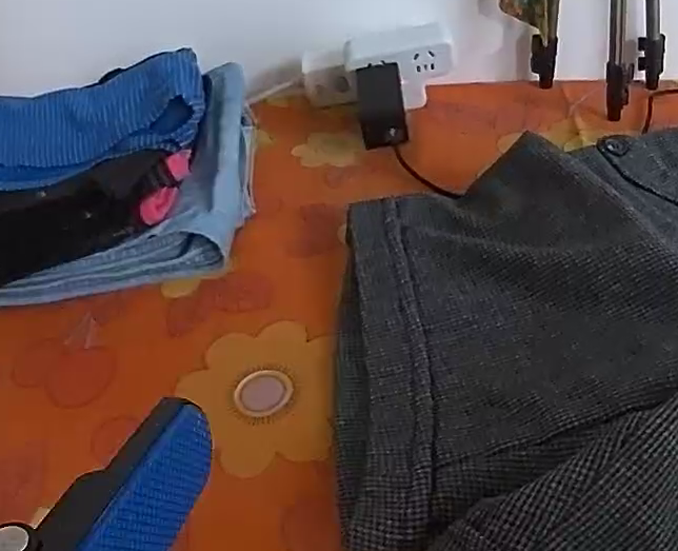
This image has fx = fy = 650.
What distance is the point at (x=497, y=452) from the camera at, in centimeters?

Approx. 25.9 cm

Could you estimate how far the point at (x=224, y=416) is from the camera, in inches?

Approx. 12.8 in

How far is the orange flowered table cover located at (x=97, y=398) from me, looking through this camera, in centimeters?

Approx. 35.1 cm

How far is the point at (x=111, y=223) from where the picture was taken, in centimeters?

Approx. 39.2 cm

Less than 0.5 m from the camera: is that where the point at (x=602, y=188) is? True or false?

True

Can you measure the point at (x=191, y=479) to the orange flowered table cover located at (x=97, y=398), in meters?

Approx. 0.268 m

